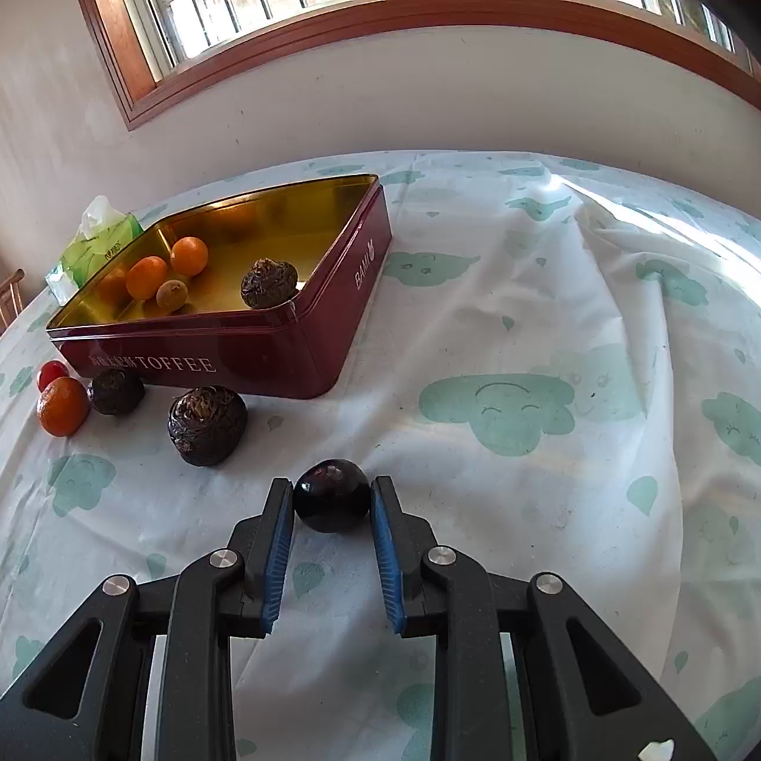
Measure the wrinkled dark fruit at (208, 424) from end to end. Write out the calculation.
Physical span ≈ 3.3 cm
Opposite edges: (189, 391), (228, 456)
Apparent span = √((228 - 189)² + (456 - 391)²) = 76 px
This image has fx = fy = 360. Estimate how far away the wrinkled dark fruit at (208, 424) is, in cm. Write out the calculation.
Distance = focal length × physical span / apparent span = 360 × 3.3 / 76 = 15.6 cm
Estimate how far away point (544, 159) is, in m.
0.341
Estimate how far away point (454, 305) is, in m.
0.178
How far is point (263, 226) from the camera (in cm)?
29.4
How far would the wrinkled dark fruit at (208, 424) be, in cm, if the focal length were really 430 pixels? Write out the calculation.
Distance = focal length × physical span / apparent span = 430 × 3.3 / 76 = 18.7 cm
